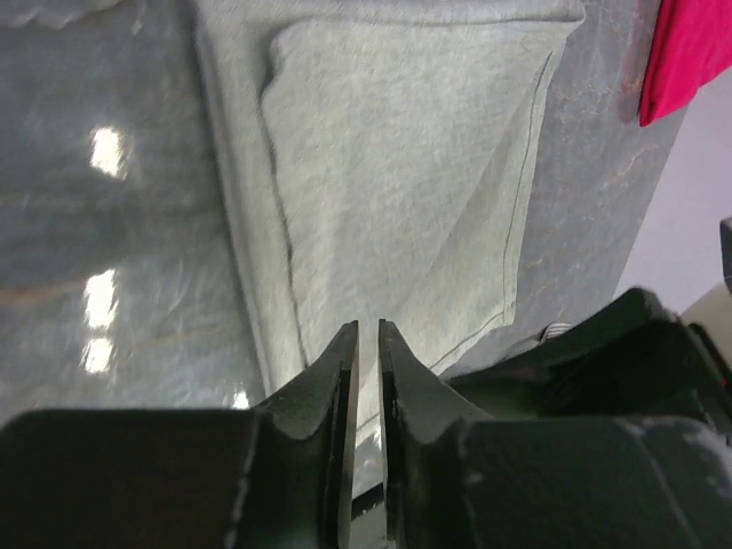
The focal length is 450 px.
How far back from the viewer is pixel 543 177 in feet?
1.21

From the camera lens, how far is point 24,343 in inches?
5.45

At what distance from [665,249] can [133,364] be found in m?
0.76

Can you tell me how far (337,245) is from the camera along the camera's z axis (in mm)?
221

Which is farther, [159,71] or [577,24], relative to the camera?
[577,24]

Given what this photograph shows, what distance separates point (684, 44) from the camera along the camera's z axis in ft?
1.44

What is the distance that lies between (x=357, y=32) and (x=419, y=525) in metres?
0.18

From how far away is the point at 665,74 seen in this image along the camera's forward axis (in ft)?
1.46

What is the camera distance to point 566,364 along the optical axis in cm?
20.7

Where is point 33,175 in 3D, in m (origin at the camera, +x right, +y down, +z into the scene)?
(-0.096, -0.028, 0.125)

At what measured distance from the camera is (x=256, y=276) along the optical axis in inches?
7.60

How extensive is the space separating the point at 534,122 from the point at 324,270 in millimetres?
206

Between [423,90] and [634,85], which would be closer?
[423,90]

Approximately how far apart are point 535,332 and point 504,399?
29.5 cm

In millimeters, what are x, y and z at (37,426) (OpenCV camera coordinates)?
(-25, 11, 33)

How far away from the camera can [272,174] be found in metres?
0.18

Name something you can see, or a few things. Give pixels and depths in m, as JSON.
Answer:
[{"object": "red cloth", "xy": [692, 52], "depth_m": 0.457}]

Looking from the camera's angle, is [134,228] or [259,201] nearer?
[134,228]
